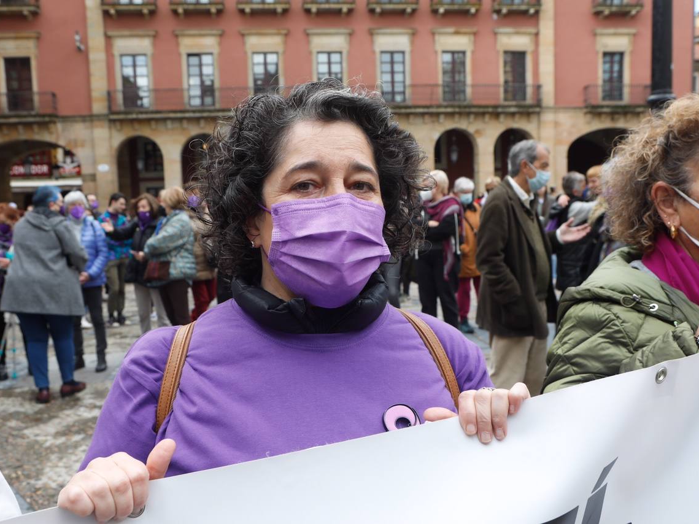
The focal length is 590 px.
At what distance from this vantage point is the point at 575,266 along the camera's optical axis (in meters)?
5.19

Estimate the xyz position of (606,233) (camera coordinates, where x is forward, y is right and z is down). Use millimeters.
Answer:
(3696, 1601, -178)

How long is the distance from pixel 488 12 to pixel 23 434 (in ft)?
84.7

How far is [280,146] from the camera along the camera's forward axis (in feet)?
4.71

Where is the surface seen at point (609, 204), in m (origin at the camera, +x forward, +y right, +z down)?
(2.16, 0.95, -0.21)

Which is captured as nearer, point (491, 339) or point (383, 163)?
point (383, 163)

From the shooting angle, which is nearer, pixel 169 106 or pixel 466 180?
pixel 466 180

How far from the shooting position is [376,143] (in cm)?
156

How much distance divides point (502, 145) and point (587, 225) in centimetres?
2574

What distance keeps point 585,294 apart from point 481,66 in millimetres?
25951

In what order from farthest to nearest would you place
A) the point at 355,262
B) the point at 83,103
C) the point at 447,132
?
the point at 447,132
the point at 83,103
the point at 355,262

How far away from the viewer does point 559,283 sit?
537 centimetres

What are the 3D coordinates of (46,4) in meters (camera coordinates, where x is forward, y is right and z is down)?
(23.72, -12.34, -10.48)

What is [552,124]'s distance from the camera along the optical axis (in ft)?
83.7

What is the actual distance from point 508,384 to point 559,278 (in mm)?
1705

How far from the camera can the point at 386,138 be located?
159 centimetres

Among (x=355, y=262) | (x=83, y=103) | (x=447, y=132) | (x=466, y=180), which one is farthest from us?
(x=447, y=132)

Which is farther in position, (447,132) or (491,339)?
(447,132)

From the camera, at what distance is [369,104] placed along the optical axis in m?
1.50

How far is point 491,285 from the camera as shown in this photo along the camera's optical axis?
3.79 metres

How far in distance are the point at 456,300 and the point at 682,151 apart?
5.78m

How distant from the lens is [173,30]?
24492 mm

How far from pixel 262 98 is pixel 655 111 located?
1.44 meters
